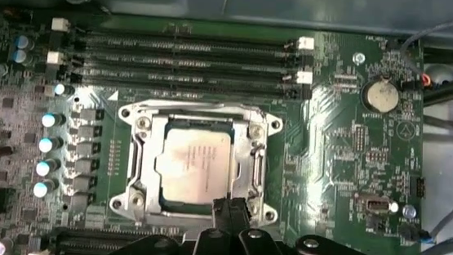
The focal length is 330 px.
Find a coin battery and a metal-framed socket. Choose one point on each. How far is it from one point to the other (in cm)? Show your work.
Coin battery: at (379, 94), depth ≈ 20.2 cm
Metal-framed socket: at (198, 167), depth ≈ 19.3 cm
Offset across the image ≈ 12.1 cm
Depth offset = 20.2 - 19.3 = 0.9 cm
Total distance = √(offset across the image² + depth offset²) = √(12.1² + 0.9²) = 12.1 cm
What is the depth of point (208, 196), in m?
0.192
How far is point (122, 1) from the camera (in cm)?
19.9
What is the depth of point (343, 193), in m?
0.202
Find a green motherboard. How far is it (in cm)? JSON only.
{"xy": [341, 155], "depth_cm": 20.4}
